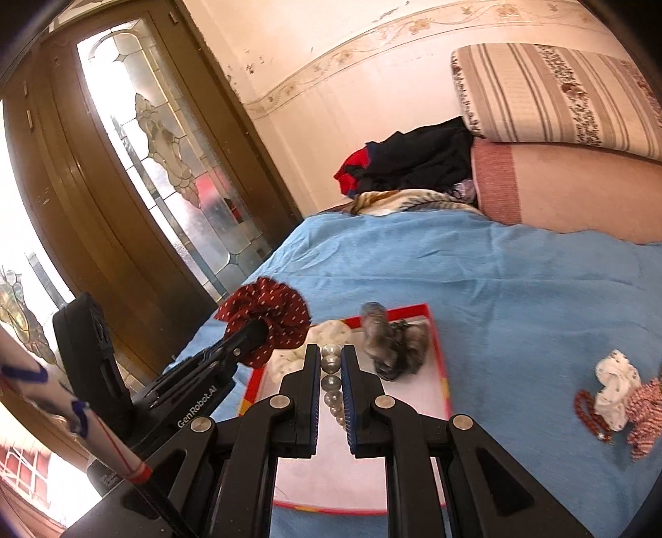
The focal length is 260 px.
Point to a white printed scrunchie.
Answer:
(616,387)

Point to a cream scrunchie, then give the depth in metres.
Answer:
(327, 330), 0.356 metres

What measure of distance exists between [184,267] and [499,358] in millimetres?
965

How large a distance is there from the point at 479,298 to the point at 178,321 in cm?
94.8

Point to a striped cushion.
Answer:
(554, 95)

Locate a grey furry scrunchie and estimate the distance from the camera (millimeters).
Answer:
(393,348), 264 millimeters

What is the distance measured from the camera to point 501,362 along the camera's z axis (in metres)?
0.239

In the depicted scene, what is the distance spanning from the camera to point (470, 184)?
1.686 ft

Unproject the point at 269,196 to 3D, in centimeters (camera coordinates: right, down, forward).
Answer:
(-26.1, -40.6, 108.8)

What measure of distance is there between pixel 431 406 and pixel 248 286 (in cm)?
22.8

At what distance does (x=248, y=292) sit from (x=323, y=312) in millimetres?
253

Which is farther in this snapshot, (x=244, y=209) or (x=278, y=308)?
(x=244, y=209)

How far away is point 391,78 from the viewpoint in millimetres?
593

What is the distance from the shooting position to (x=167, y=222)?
78.1 centimetres

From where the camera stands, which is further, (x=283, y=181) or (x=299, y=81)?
(x=283, y=181)

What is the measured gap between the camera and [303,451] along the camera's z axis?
0.208ft

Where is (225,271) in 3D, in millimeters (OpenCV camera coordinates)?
(-419, -57, 985)

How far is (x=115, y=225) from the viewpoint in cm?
62.7

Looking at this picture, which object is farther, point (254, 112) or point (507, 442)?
point (254, 112)

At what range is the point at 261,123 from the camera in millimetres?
967

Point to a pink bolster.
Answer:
[559,186]

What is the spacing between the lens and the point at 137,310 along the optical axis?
2.356 ft
